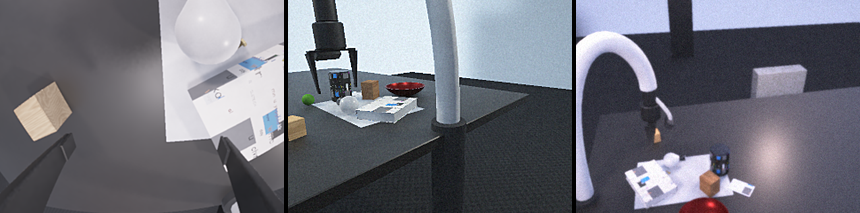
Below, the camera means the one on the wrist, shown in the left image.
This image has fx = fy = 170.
Find the depth of the cube at 44,112. Tell me briefly. Answer: 15.1 cm or so.
Could you estimate how far the bolt at 242,43 is from the camera? Answer in a sentence. Answer: The bolt at 242,43 sits about 14.0 cm away.
Can you tell if the spot at 116,130 is more than 9 cm away from the camera? Answer yes or no. Answer: yes
What's the range from the camera to the bulb at 207,19? Tell me briefly. Answer: Close to 9.7 cm.
distance camera the book at 264,96
Tell me briefly. Answer: Looks like 14.0 cm.
Find which of the spot at 180,19 and the spot at 188,107 lies farther from the camera. Answer in a sentence. Answer: The spot at 188,107 is further away.
